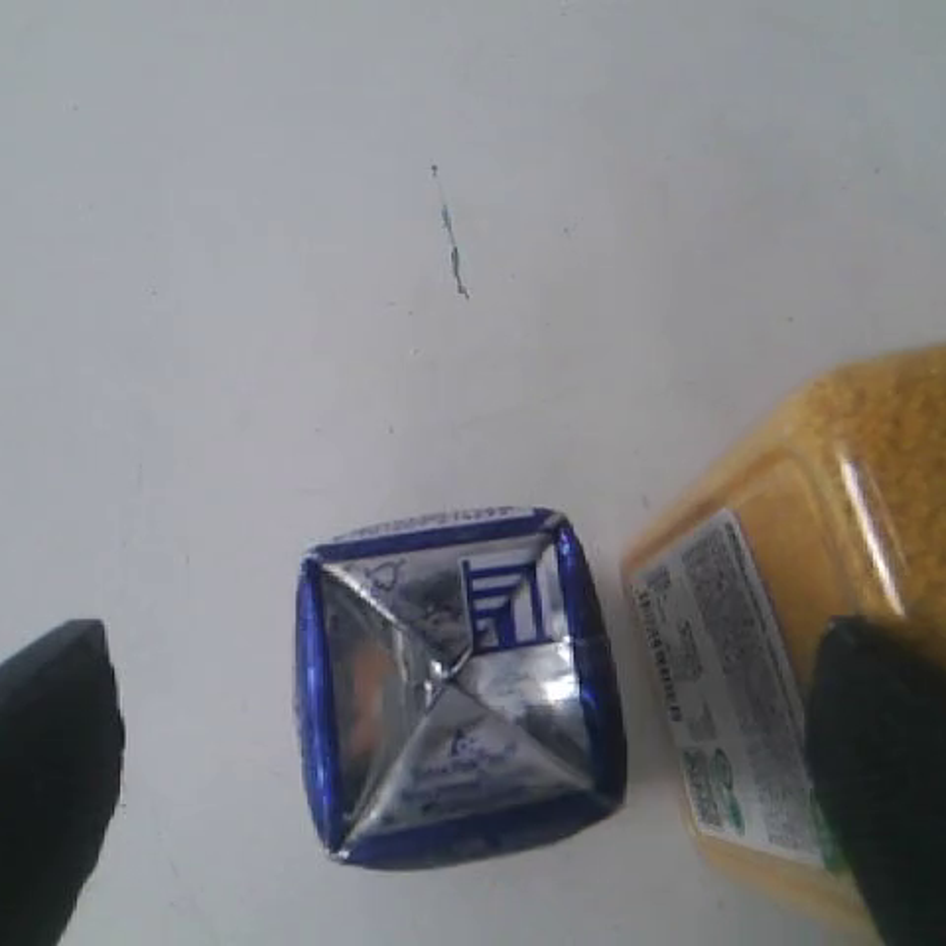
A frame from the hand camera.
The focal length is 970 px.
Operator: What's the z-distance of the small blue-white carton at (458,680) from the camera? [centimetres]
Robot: Estimated at 14.7 centimetres.
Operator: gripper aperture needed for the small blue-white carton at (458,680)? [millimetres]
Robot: It measures about 49 millimetres.
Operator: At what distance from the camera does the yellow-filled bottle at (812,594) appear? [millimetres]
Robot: Roughly 127 millimetres.
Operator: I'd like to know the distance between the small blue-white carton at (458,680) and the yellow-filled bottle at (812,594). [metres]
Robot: Estimated: 0.053 metres.
